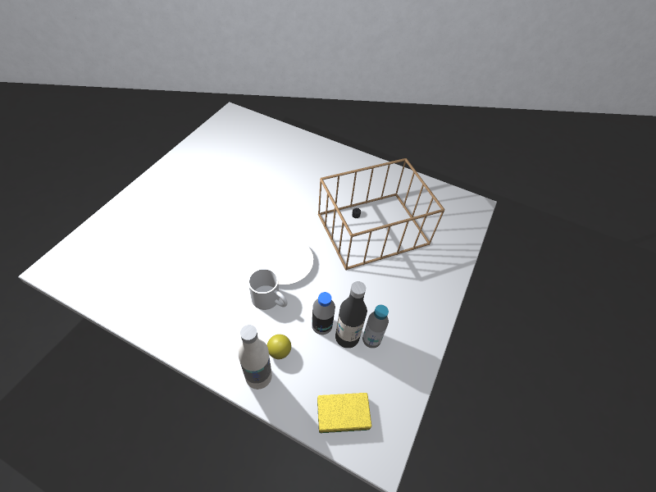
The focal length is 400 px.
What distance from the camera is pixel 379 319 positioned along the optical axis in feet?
2.828

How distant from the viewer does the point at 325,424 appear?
2.718ft

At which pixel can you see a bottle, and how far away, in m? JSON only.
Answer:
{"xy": [375, 326], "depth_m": 0.880}

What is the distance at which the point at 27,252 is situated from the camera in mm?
2107

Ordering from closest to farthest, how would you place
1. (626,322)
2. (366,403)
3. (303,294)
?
(366,403) → (303,294) → (626,322)

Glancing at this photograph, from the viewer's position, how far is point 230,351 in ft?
3.080

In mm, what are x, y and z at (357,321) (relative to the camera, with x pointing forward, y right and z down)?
(851, 62, 162)

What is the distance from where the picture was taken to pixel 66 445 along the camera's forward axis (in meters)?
1.574

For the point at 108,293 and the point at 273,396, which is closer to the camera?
the point at 273,396

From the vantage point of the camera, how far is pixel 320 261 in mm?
1109

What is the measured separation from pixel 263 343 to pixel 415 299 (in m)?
0.446

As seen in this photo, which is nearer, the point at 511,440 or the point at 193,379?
the point at 193,379

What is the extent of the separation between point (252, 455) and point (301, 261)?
0.959m

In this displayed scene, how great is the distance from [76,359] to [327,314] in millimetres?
1469

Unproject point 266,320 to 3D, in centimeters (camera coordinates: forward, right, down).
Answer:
(99.2, -15.4, 18.5)

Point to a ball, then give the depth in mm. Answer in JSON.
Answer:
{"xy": [279, 346], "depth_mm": 896}

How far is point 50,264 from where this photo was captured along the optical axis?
1.054 metres

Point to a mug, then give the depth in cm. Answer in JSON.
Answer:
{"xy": [263, 284], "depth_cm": 104.4}

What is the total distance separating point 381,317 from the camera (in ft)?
2.804

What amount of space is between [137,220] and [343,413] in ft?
2.606
